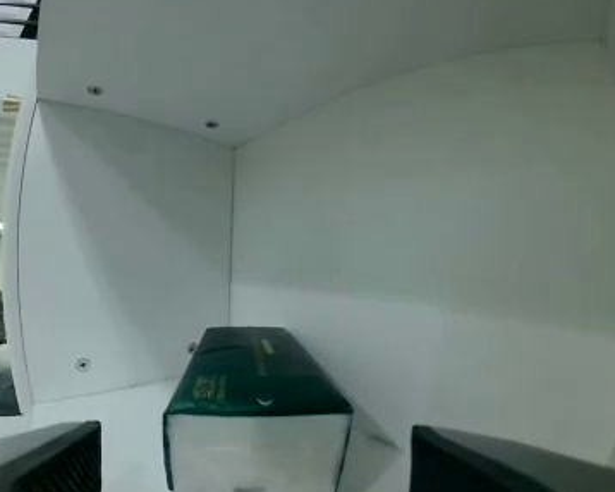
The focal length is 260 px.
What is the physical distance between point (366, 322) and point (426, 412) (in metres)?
0.081

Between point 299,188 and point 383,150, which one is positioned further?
point 299,188

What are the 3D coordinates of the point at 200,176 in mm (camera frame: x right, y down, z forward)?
(-124, -87, 295)

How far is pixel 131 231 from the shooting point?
0.227 metres

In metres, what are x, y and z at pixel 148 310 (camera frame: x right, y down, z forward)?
(-0.166, 0.063, 0.233)

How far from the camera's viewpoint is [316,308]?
0.232 metres

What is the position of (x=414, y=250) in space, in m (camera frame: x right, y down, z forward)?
(0.075, 0.001, 0.184)

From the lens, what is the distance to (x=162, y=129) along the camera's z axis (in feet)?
0.851

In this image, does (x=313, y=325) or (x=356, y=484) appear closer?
(x=356, y=484)

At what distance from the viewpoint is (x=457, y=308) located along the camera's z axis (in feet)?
0.527

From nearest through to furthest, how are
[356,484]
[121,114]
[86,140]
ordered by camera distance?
1. [356,484]
2. [86,140]
3. [121,114]

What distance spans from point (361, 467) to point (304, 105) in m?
0.315

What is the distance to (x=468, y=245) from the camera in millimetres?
162

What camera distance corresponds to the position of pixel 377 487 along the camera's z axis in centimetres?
13.0

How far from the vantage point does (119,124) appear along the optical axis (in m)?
0.223

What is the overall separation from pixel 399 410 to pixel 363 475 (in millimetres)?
56

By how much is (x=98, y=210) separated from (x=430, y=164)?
0.283m

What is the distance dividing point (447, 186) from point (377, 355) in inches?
5.13

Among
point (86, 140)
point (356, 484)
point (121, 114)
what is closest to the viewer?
point (356, 484)

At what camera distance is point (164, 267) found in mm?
251

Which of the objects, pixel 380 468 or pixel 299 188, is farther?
pixel 299 188

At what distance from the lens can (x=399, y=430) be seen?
0.556 ft

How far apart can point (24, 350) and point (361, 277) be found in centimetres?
30.5
